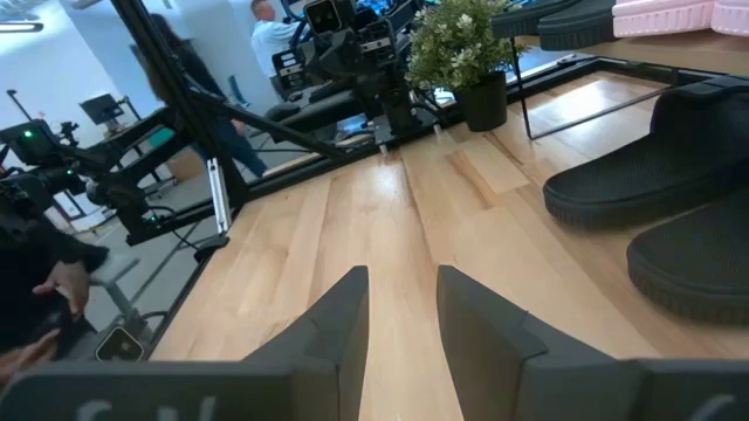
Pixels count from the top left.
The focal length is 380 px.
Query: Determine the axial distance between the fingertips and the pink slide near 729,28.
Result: Around 11.8 cm forward.
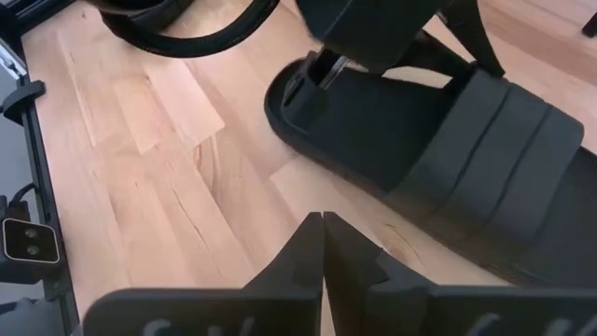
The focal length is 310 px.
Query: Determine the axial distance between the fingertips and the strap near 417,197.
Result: Around 7.0 cm forward.
